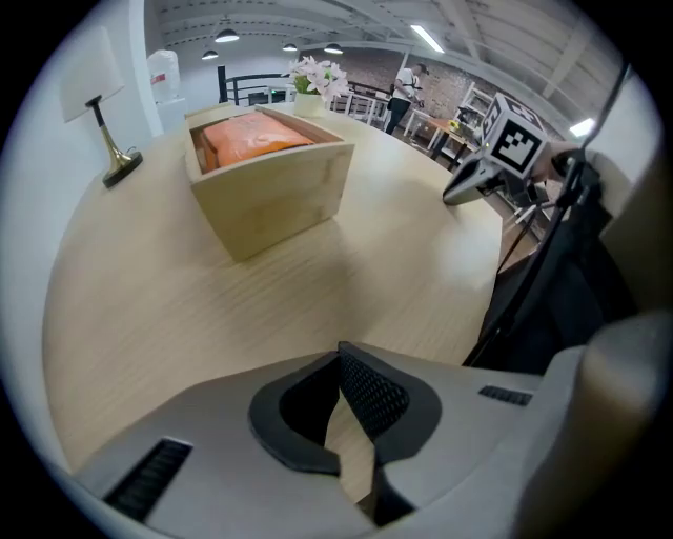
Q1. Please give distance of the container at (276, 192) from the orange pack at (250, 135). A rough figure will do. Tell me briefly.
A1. I'd say 7 cm.

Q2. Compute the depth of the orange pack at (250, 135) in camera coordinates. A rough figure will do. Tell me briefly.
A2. The camera is 10 cm from the orange pack at (250, 135).

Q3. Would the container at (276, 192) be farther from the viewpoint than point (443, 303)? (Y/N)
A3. N

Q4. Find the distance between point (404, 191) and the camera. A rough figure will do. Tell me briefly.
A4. 24 cm, roughly.

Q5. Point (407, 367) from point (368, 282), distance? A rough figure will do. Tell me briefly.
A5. About 9 cm.

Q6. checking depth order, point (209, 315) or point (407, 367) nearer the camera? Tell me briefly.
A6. Point (407, 367) sits closer.

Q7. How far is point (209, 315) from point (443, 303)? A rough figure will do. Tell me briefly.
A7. About 22 cm.

